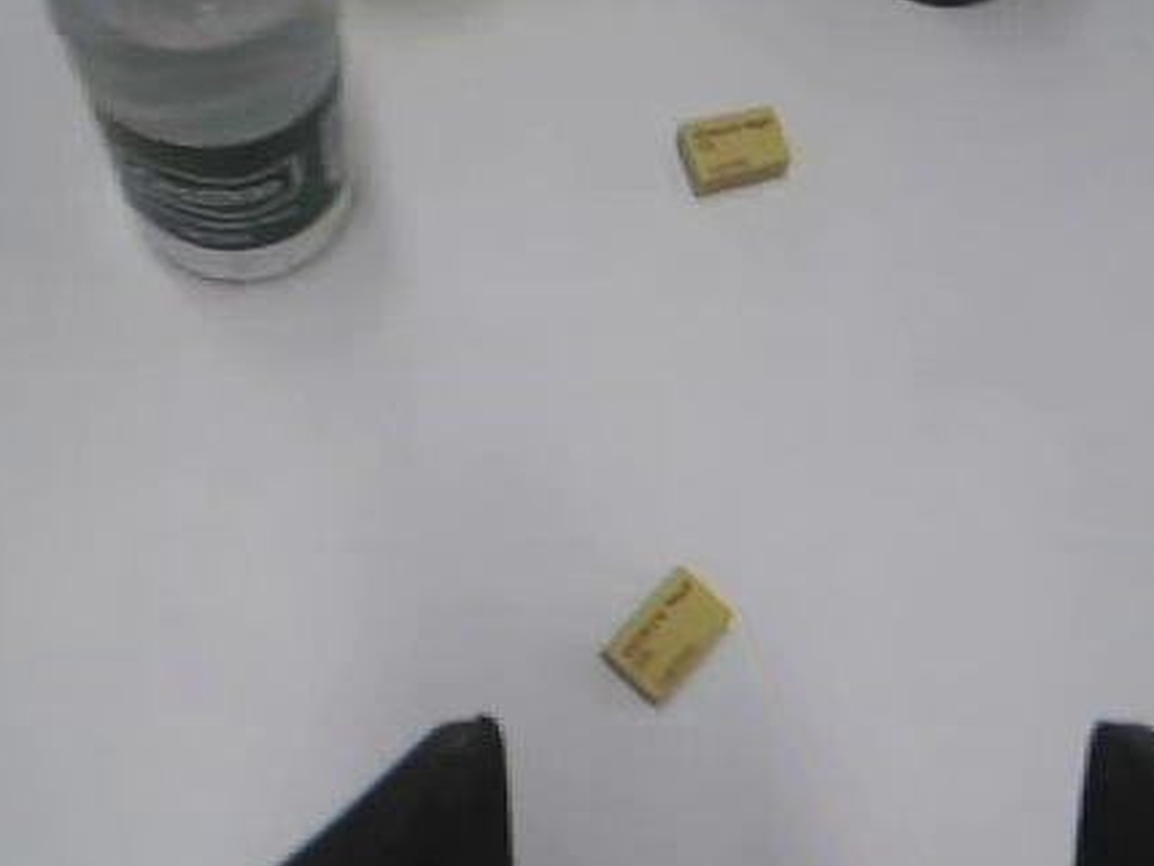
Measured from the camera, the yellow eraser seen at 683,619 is 32.5 cm away.
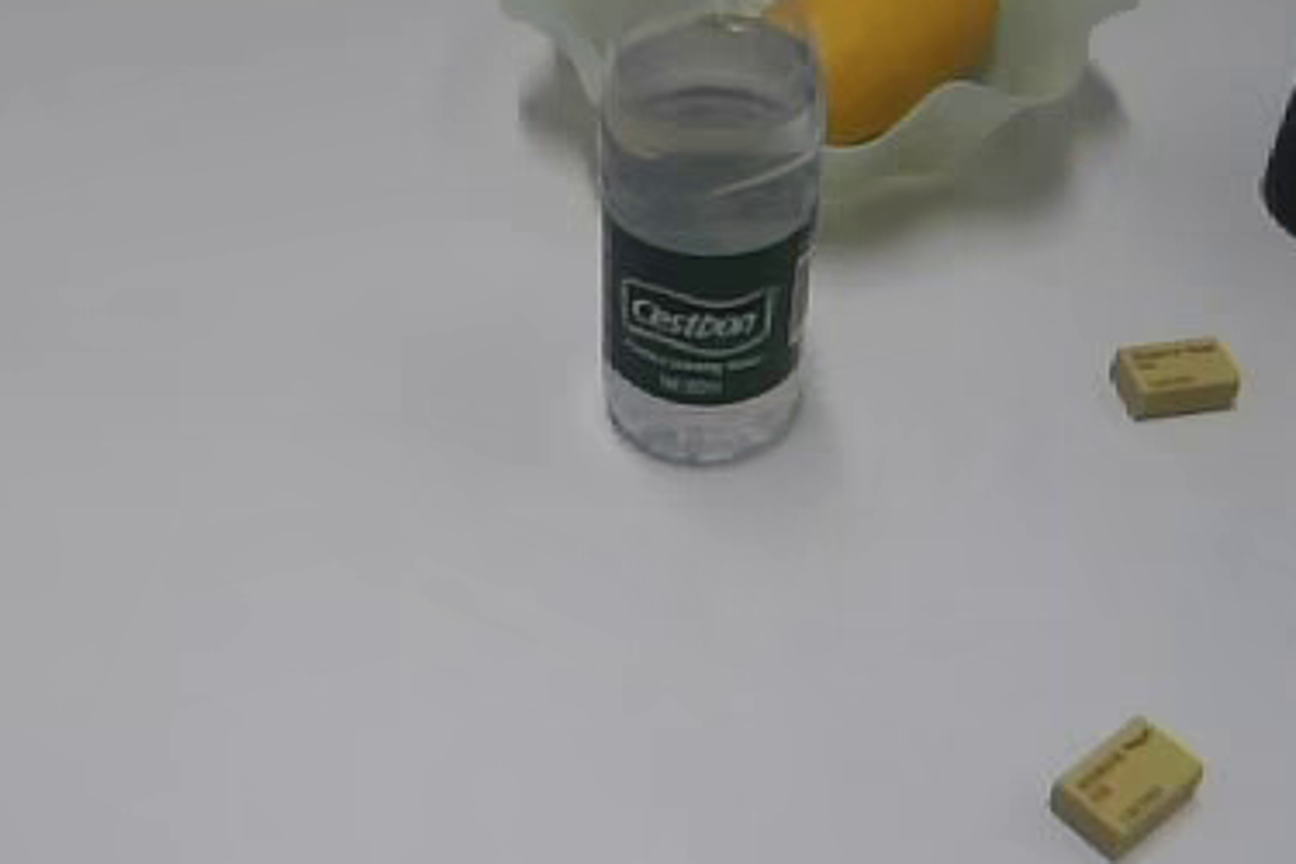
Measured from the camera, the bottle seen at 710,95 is 40.5 cm away.
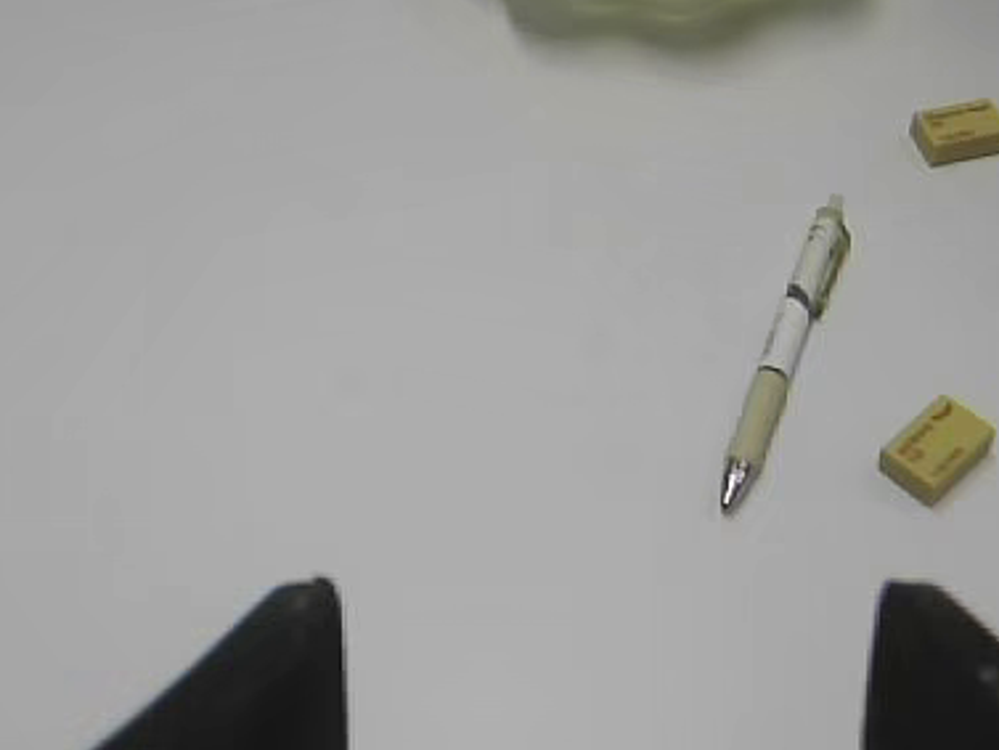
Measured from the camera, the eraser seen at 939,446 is 39.4 cm away.
